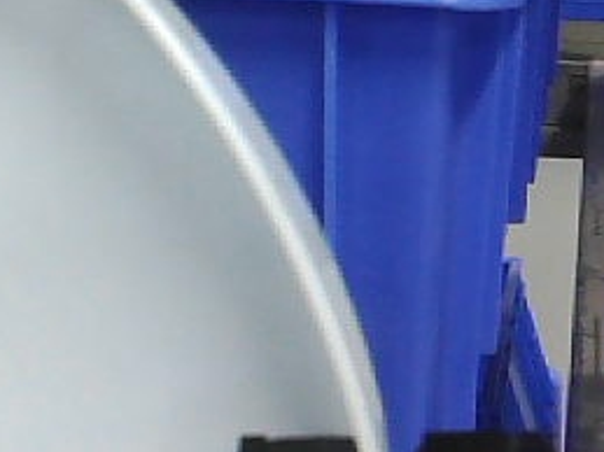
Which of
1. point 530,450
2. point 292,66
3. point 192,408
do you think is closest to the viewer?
point 530,450

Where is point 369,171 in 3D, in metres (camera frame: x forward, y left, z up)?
(0.296, -0.018, 0.014)

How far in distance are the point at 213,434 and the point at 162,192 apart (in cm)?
3.1

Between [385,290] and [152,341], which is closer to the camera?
[152,341]

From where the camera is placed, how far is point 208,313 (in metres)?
0.139

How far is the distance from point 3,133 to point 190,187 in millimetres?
28

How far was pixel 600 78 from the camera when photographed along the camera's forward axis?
102.9 cm

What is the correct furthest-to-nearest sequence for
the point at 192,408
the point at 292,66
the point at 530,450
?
the point at 292,66 → the point at 192,408 → the point at 530,450

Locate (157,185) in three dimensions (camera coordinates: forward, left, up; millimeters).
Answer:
(137, 17, 5)

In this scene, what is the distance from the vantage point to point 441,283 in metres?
0.316

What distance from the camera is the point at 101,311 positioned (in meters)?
0.148

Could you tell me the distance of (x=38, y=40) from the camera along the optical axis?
13.6 cm

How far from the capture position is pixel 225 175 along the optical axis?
4.99 inches

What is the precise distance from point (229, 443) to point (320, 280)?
0.117 feet

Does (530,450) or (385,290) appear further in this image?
(385,290)

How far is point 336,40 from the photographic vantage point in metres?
0.280

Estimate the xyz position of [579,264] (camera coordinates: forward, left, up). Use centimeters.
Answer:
(52.5, -12.8, -1.8)

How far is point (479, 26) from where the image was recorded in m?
0.287

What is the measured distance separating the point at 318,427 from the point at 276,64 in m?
0.173

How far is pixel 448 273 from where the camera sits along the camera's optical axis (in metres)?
0.323

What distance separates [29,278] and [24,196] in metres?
0.011

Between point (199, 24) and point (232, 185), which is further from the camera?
point (199, 24)
